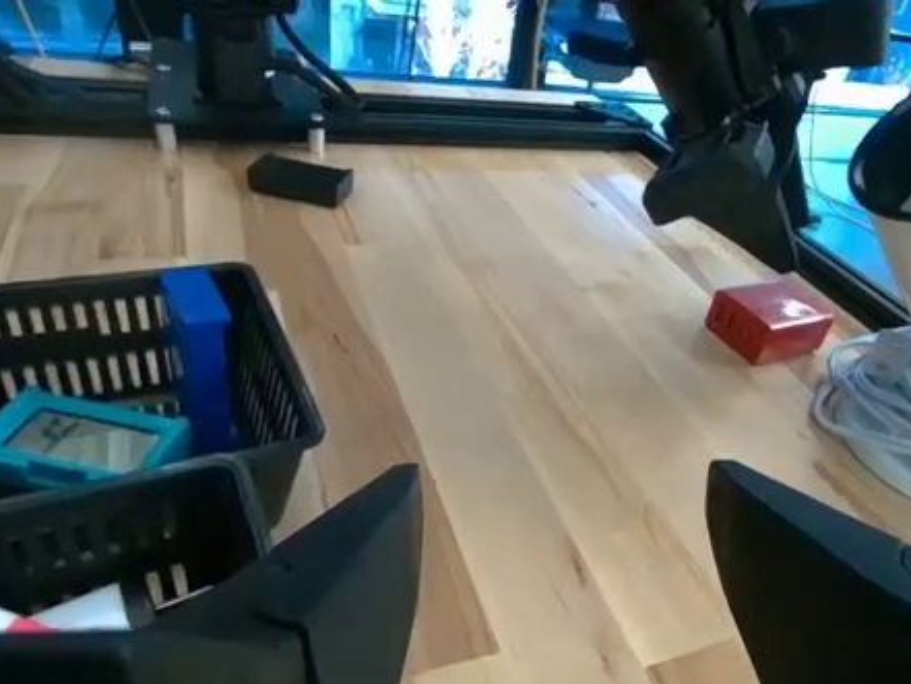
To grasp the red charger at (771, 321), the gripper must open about 6.4 centimeters.
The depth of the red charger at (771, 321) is 36.8 centimeters.
